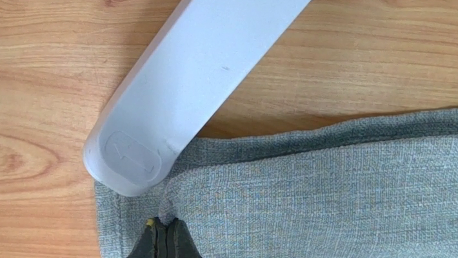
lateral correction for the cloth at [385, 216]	Right.
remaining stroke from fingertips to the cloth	0.02 m.
